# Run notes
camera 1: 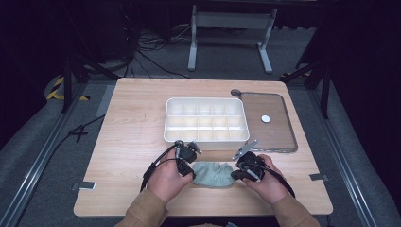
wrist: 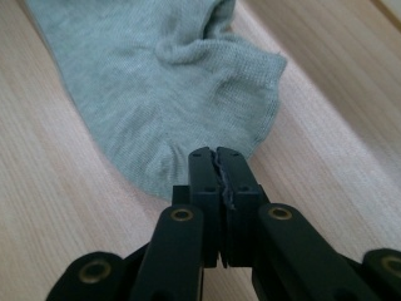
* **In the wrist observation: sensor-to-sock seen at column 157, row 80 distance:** 12.1 cm.
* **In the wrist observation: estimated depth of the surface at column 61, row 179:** 12.5 cm.
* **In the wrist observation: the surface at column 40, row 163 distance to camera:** 12.6 cm.
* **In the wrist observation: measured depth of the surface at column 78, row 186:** 12.4 cm.
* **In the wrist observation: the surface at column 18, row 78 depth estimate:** 13.3 cm.
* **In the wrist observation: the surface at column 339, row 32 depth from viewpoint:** 12.4 cm.
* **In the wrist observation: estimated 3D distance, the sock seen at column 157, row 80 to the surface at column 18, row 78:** 7.4 cm.
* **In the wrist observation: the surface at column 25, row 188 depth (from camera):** 12.5 cm.
